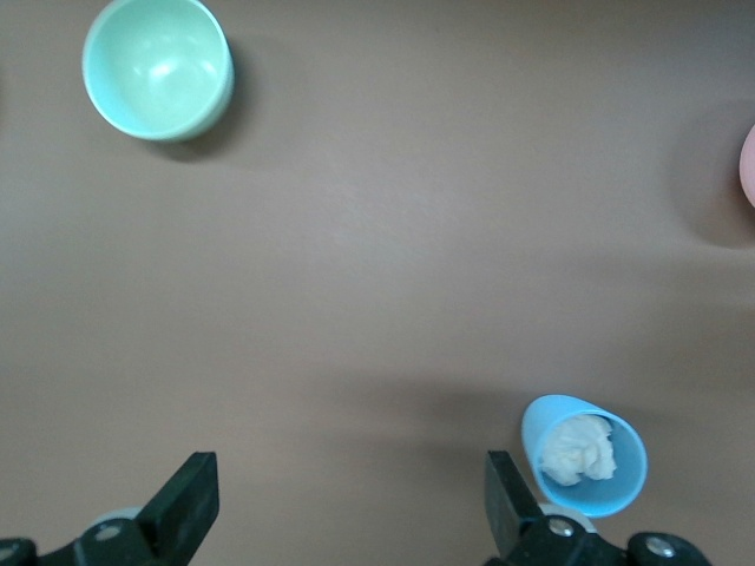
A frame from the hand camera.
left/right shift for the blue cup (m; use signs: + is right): 0.177
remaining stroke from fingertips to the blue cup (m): 0.179
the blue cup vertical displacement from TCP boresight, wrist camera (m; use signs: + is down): 0.117
